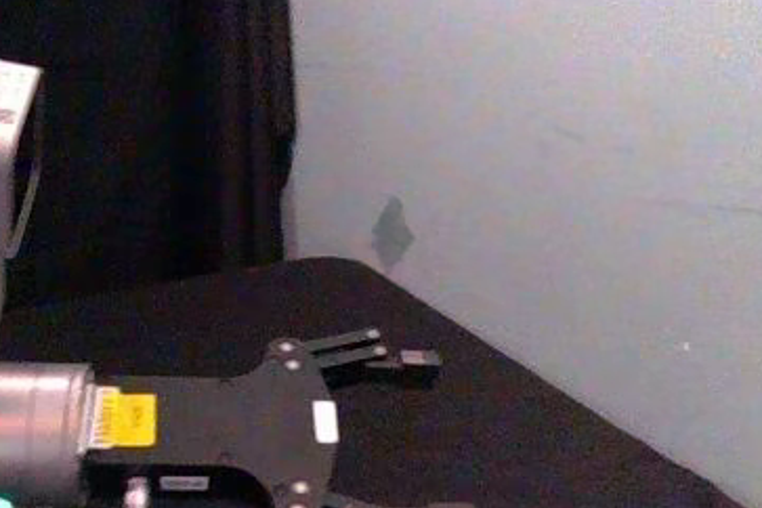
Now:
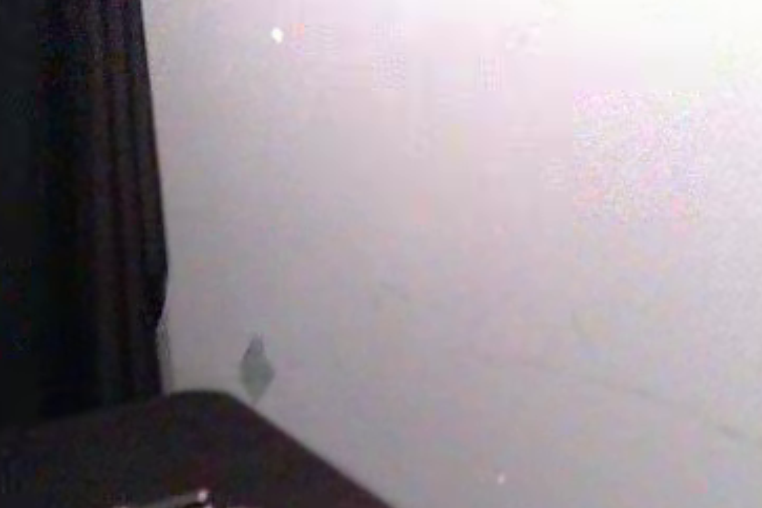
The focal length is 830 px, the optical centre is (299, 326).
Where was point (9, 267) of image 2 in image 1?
[132, 123]
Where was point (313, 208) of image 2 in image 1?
[474, 45]
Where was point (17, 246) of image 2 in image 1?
[141, 101]
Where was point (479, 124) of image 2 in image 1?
out of view
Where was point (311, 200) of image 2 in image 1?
[472, 35]
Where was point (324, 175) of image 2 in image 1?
[490, 4]
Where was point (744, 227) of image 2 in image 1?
out of view
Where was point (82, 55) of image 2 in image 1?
out of view
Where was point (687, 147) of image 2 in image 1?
out of view
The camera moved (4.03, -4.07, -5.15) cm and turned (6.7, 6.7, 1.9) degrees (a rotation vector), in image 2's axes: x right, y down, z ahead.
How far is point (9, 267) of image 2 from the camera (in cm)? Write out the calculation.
In image 1: (132, 123)
Lens distortion: small
Without the rotation = (132, 123) rotated by (-6.7, -6.7, -1.9) degrees = (28, 226)
Disparity in y = 226 − 267 = -41 px
Pixels from centre = 226 − 326 = -100 px
Depth = (focal length × move down − pixels from centre × move ahead) ÷ disparity = (830 × (-4.07) − (-100) × (-5.15)) ÷ (-41) = (-3378.1 − 515) ÷ (-41) = -3893.1 ÷ (-41) = 95.0 cm
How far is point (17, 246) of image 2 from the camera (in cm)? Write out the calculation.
In image 1: (141, 101)
Lens distortion: small
Without the rotation = (141, 101) rotated by (-6.7, -6.7, -1.9) degrees = (37, 204)
Disparity in y = 204 − 246 = -42 px
Pixels from centre = 204 − 326 = -122 px
Depth = (focal length × move down − pixels from centre × move ahead) ÷ disparity = (830 × (-4.07) − (-122) × (-5.15)) ÷ (-42) = (-3378.1 − 628.3) ÷ (-42) = -4006.4 ÷ (-42) = 95.4 cm
